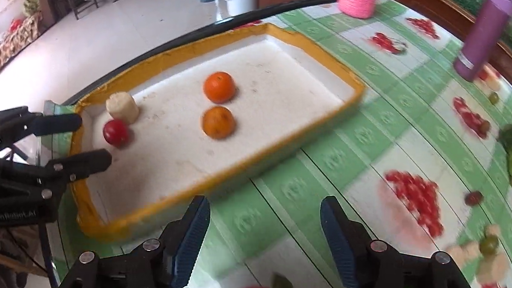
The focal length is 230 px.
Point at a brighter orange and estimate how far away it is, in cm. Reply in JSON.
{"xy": [219, 86], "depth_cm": 23.8}
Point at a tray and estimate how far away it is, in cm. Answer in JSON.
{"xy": [293, 86], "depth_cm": 27.1}
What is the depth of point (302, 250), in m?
0.174
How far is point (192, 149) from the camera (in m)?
0.224
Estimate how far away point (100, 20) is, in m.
2.055
